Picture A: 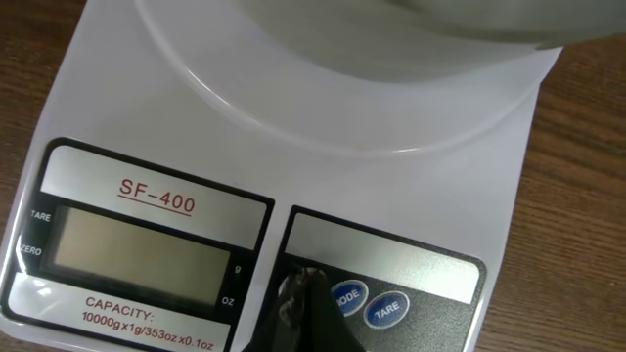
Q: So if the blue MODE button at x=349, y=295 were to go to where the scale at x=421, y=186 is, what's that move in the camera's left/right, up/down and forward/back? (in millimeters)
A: Right 24mm; up 35mm; forward 2mm.
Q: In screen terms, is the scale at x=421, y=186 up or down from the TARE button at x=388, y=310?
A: Up.
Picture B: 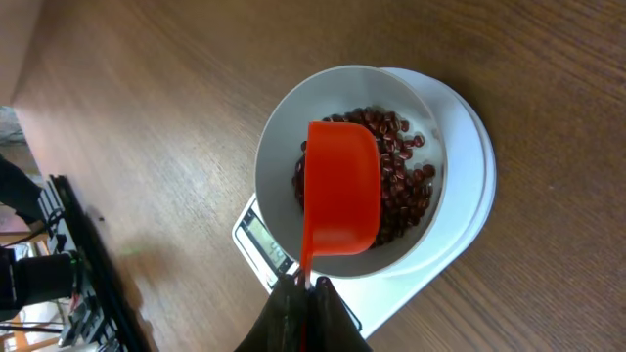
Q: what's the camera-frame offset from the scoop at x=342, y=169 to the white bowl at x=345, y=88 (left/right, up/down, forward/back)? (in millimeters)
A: Right 11mm; up 53mm; forward 94mm.
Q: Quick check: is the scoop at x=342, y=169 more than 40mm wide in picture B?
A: No.
